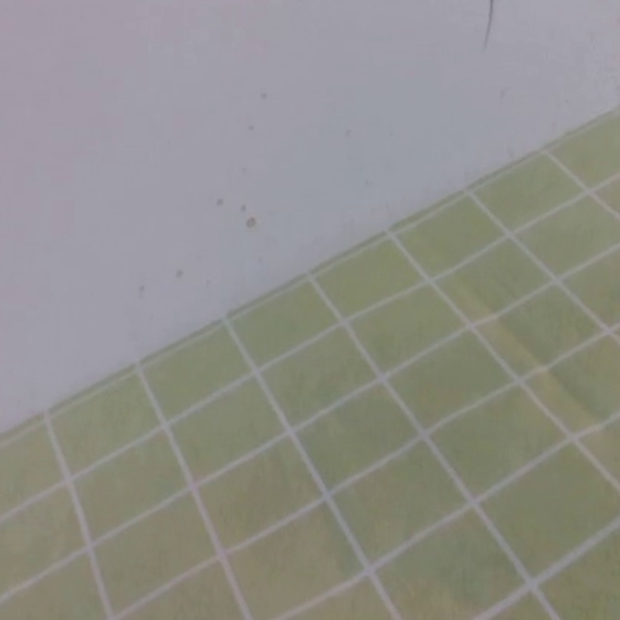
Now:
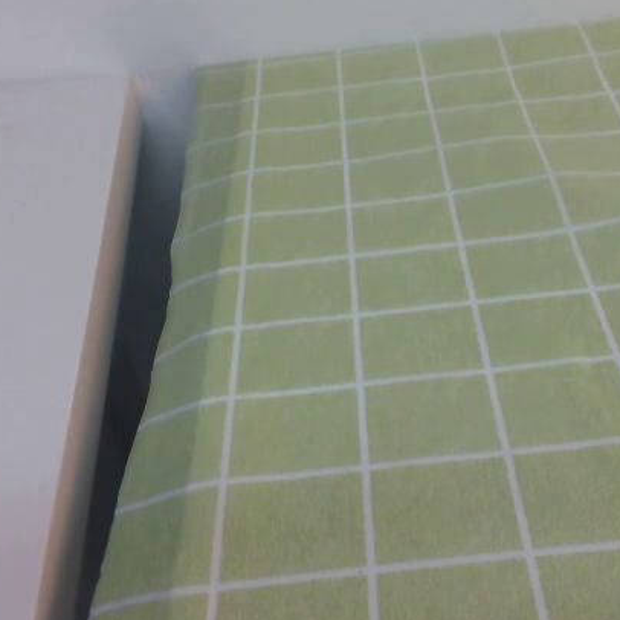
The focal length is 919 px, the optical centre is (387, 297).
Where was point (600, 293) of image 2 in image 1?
out of view
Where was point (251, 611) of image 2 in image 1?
out of view
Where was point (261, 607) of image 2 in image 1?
out of view
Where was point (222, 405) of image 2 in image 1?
out of view
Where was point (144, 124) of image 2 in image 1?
out of view
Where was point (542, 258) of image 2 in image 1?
out of view
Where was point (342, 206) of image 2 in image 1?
out of view
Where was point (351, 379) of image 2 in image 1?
out of view
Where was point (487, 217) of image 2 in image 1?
out of view
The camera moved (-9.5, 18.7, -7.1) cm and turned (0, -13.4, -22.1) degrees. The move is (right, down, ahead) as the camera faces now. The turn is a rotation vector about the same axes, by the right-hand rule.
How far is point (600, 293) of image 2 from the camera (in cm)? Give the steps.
In image 1: out of view, so can't triangulate
Depth ≈ 42.1 cm
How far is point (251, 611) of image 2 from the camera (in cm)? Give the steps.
In image 1: out of view, so can't triangulate
Depth ≈ 31.7 cm
